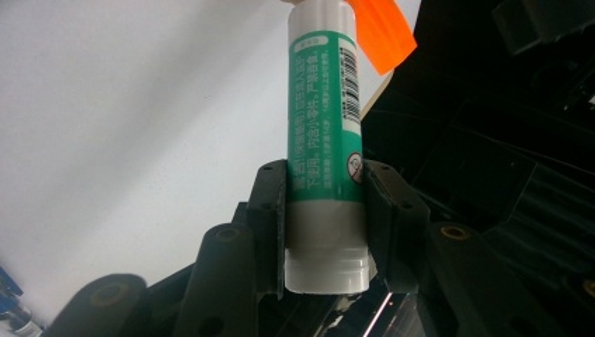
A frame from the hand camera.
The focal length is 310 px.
How far does the camera sit from pixel (365, 58)?
Approximately 393 mm.
please estimate depth for pixel (188, 134)
Approximately 204 mm.
I wonder if pixel (466, 184) is further away from the camera than pixel (319, 164). Reply YES or NO.
YES.
Tell me the distance between the camera and pixel (209, 183).
Approximately 252 mm.
Is pixel (431, 138) in front of pixel (347, 70), as seen from the camera? Reply YES or NO.
NO.
Say how far pixel (431, 138) is from pixel (347, 70).
Approximately 1705 mm.
Based on this photo, what's the distance between pixel (466, 184) and pixel (319, 164)?
Approximately 1789 mm.
